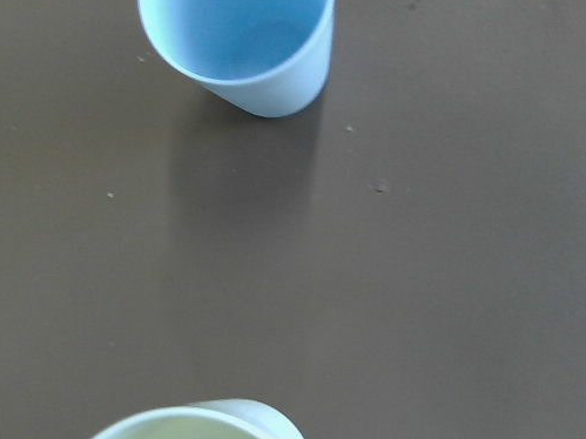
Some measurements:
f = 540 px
From the camera's point of view, is the surface at <366, 208> more than 5 inches away? True or false? True.
what depth is the surface at <150, 198> at
Give it in inches. Roughly is fine. Just the number. 12
How far is it from the surface at <224, 148> over to the surface at <366, 208>? Give it in inches. Roughly is fine. Just the number. 3
What's the camera's distance to the surface at <496, 127>? Give it in inches. Roughly is fine. Just the number. 11
From the camera, how far is the surface at <577, 161>? Give it in inches. Roughly is fine. Just the number. 10
Camera distance of the surface at <224, 148>? Give it in inches. Roughly is fine. Just the number. 11
How far off is the surface at <476, 56> from whoever took this picture? Give it in inches. Roughly is fine. Just the number. 11
